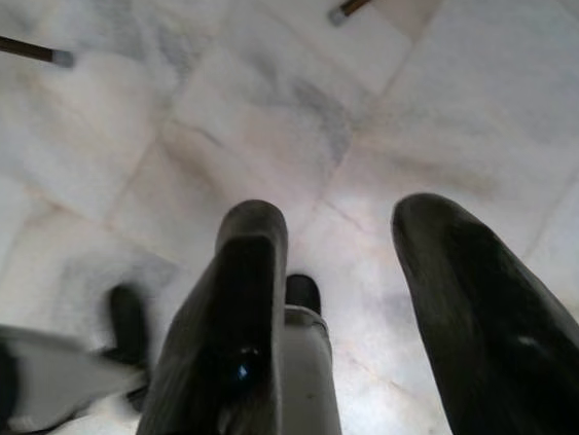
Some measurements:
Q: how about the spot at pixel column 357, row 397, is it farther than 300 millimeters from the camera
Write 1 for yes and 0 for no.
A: 1
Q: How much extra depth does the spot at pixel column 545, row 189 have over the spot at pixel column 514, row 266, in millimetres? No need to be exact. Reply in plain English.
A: 570 millimeters behind.
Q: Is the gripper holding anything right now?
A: No, nothing visible
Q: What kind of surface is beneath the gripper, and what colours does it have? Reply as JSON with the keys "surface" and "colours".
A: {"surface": "marble-look tiles", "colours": ["white", "grey", "beige"]}
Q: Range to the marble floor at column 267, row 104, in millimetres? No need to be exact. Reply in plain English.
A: The depth is 652 millimeters.
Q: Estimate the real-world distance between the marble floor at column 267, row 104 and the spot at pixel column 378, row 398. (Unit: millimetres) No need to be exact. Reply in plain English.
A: Around 480 millimeters, point to point.
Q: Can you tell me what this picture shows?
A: Two dark gripper fingers point out over a pale, veined tiled surface, with the tips of two thin brown rods at the top and blurry grey and black parts at the lower left.
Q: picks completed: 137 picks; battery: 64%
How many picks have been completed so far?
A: 137 picks have been completed so far.
